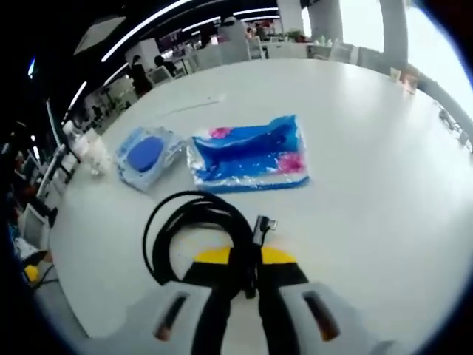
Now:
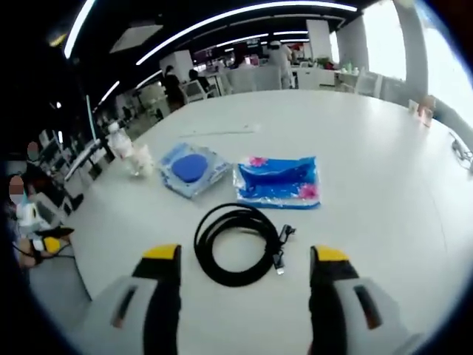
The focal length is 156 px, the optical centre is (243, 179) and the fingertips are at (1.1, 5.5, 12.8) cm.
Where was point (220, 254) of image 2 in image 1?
[178, 262]
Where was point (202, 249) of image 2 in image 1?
[156, 257]
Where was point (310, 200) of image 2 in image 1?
[295, 175]
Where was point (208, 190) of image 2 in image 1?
[163, 177]
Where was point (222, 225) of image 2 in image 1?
[177, 223]
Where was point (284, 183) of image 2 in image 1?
[257, 155]
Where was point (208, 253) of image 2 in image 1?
[163, 262]
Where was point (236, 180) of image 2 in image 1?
[191, 158]
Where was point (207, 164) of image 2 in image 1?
[162, 146]
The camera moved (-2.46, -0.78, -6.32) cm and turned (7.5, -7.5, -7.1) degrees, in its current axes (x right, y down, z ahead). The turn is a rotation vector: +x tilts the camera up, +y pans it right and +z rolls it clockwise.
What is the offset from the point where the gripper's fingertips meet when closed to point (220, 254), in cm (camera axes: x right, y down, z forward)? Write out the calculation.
In image 1: (178, 262)
Lens distortion: too large to triangulate
Depth: about 18.5 cm
Right of the camera: about -3.0 cm
Down from the camera: about 9.9 cm
Offset = (right, down, depth) - fingertips = (-3.0, 9.9, 18.5) - (1.1, 5.5, 12.8) = (-4.1, 4.4, 5.7) cm
Between the fingers? no
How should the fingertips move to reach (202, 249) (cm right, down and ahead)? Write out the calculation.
In image 1: (156, 257)
Lens distortion: too large to triangulate
Depth: about 18.6 cm
Right of the camera: about -5.5 cm
Down from the camera: about 9.3 cm
Offset = (right, down, depth) - fingertips = (-5.5, 9.3, 18.6) - (1.1, 5.5, 12.8) = (-6.6, 3.8, 5.8) cm
Between the fingers? no
